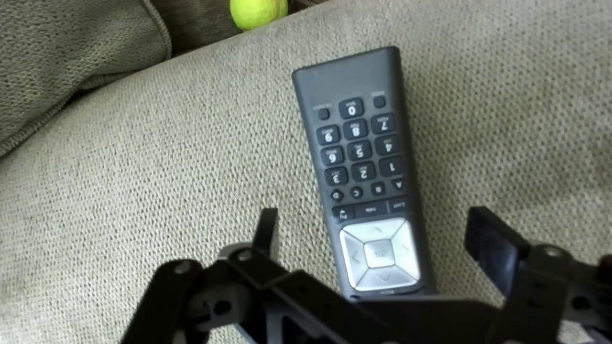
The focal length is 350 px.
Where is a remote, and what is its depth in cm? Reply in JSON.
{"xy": [359, 148], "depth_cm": 15.9}
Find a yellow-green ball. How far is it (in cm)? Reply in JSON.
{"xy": [258, 13], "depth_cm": 37.0}
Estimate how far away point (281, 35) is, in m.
0.241
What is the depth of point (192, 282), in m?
0.101
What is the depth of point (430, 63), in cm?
18.7
